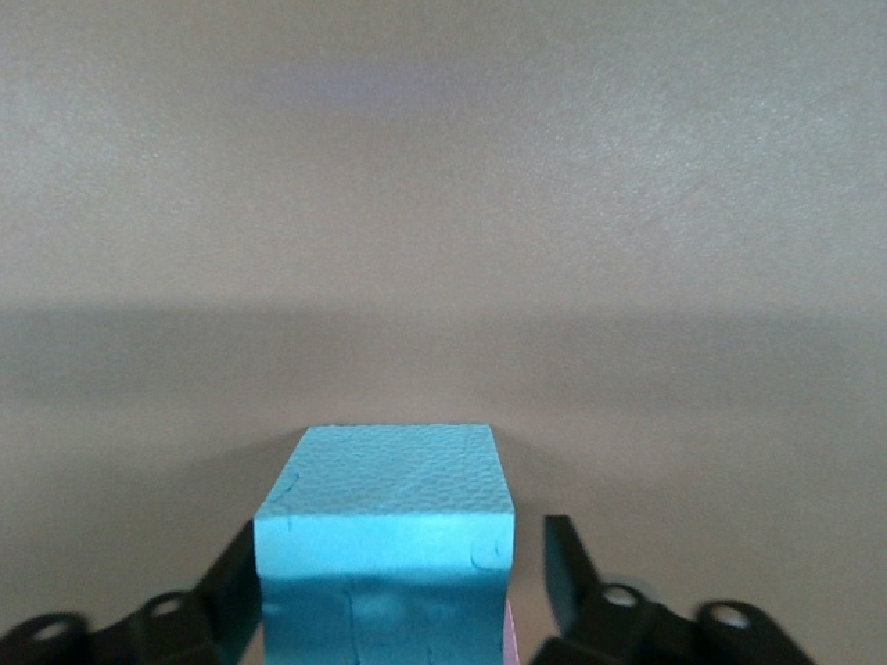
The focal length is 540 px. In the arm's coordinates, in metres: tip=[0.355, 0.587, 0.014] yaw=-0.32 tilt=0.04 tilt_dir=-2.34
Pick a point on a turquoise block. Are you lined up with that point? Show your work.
Turquoise block: at (388, 534)
Spot straight below the gripper: (411, 529)
Gap right in the image: about -0.001 m
Gap up in the image: about 0.024 m
Image right, in the arm's axes = (cos(yaw), sin(yaw)) = (cos(-0.32), sin(-0.32)) = (0.949, -0.315)
Image up, in the arm's axes = (-sin(yaw), cos(yaw)) = (0.315, 0.949)
Move = gap right * image right + gap up * image up = -0.001 * (0.949, -0.315) + 0.024 * (0.315, 0.949) = (0.007, 0.023) m
Goal = tip + move = (0.355, 0.587) + (0.007, 0.023) = (0.362, 0.610) m
Distance to move = sqrt(0.007^2 + 0.023^2) = 0.024 m
Lined up (within 0.02 m)? 0.024 >= 0.02, so no
